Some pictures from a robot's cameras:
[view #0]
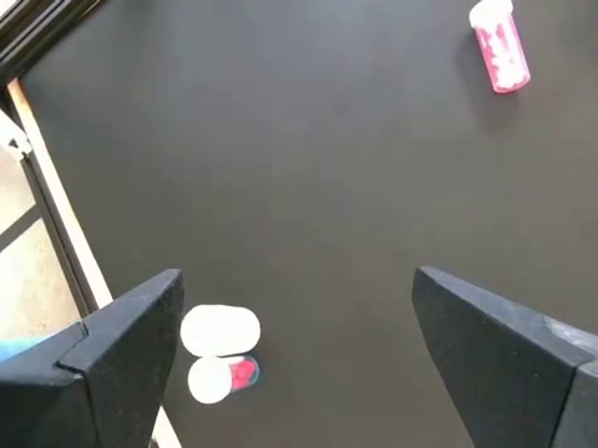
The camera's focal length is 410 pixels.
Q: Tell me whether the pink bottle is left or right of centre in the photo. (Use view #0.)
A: right
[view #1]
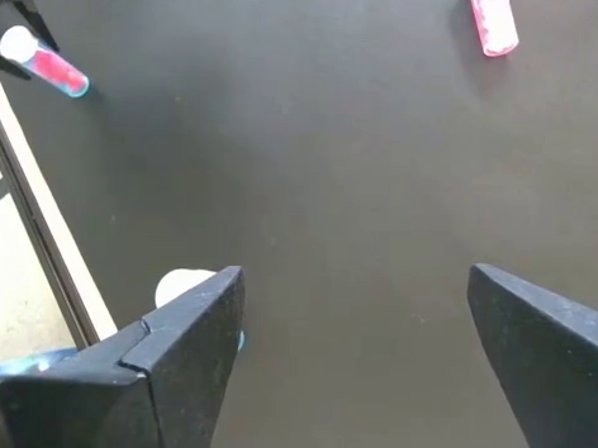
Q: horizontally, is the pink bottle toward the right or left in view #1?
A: right
